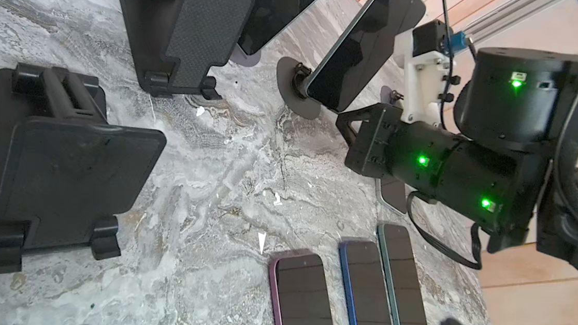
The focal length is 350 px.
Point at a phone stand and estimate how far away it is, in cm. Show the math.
Position in the image: (291, 71)
Opposite edges: (288, 57), (306, 118)
Size in the image = √((306 - 288)² + (118 - 57)²) = 64 px
Real size ≈ 8.3 cm
Distance = focal length × real size / size in the image = 350 × 8.3 / 64 = 45.4 cm
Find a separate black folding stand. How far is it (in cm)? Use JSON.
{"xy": [70, 166], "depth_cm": 17.1}
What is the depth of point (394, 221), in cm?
52.0
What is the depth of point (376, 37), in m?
0.384
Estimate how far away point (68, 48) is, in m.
0.273
